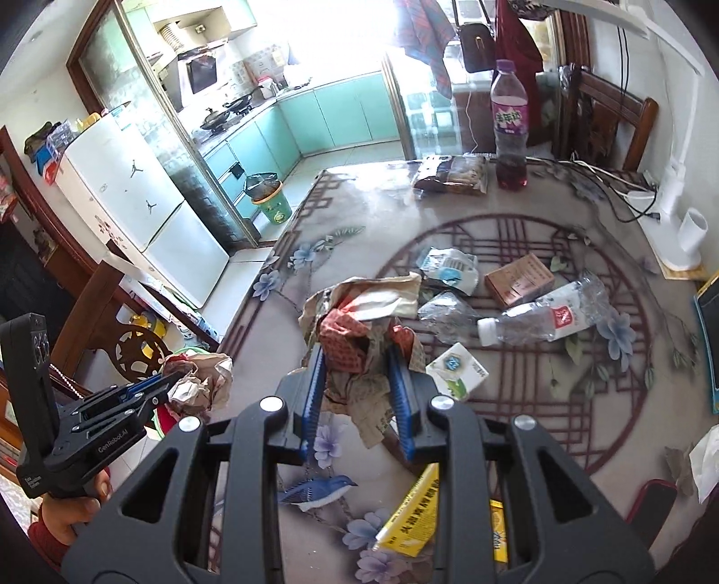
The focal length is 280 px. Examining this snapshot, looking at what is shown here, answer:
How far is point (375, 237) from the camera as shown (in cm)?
48.0

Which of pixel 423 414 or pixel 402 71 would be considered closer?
pixel 423 414

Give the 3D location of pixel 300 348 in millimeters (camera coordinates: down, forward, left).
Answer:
(96, 380, 81)

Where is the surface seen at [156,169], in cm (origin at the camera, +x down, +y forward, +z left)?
(-69.9, 127.4, 125.4)

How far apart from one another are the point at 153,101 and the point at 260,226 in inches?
52.31

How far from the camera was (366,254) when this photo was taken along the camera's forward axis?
460 millimetres

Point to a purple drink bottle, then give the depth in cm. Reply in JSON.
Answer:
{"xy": [508, 121], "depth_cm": 34.9}

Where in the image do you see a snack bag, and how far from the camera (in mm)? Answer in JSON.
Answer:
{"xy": [452, 175], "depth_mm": 474}

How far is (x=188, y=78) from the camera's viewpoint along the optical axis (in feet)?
5.209

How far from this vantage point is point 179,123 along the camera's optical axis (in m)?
1.199

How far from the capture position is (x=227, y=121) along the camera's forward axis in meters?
1.982

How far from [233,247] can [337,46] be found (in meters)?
2.271

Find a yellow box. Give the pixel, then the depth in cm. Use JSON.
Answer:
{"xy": [411, 512], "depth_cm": 17.1}

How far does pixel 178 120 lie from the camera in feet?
3.896

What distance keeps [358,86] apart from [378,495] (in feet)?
8.730

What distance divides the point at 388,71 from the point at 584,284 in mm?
988

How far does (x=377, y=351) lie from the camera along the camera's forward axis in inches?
4.42

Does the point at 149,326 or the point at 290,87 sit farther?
the point at 290,87

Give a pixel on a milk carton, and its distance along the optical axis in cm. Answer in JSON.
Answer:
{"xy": [456, 371], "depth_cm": 25.9}

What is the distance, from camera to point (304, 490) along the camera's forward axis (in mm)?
250

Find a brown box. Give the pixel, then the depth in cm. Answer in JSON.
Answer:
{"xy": [519, 279], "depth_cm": 31.7}

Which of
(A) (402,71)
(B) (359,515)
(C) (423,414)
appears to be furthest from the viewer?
(A) (402,71)

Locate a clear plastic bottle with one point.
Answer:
(539,319)
